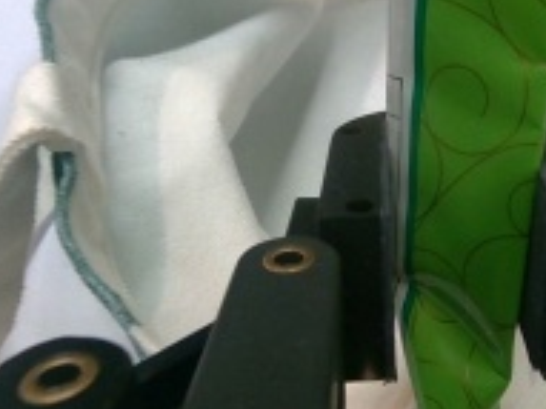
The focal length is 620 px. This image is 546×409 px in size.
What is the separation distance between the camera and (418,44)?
0.085 meters

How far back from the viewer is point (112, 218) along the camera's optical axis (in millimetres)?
163

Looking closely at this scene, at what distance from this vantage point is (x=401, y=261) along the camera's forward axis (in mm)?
95

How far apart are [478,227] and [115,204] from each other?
0.334 ft

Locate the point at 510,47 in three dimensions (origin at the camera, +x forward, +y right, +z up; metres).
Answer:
(0.082, 0.033, 0.022)

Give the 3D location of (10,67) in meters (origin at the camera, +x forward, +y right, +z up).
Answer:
(0.299, -0.113, 0.061)

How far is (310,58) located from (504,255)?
221mm

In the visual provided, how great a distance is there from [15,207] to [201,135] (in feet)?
0.171

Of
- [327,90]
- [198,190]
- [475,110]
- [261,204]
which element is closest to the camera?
[475,110]

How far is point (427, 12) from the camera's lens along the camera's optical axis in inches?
3.28

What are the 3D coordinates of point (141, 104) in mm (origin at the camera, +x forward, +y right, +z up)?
(181, -35, 28)

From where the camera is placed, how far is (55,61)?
5.72 inches

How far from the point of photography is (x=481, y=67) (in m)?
0.083

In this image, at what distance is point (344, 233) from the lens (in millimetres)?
83

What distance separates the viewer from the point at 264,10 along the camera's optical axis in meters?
0.258

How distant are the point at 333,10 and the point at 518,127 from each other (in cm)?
23.1

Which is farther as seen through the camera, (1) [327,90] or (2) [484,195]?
(1) [327,90]

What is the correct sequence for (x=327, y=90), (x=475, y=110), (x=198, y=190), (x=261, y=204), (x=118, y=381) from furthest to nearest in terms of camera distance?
(x=327, y=90), (x=261, y=204), (x=198, y=190), (x=475, y=110), (x=118, y=381)

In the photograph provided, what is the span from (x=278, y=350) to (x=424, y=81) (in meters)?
0.045

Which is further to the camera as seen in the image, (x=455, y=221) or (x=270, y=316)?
(x=455, y=221)

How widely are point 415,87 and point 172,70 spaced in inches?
4.55

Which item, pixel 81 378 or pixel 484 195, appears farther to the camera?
pixel 484 195

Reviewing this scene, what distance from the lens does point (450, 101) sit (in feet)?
0.282
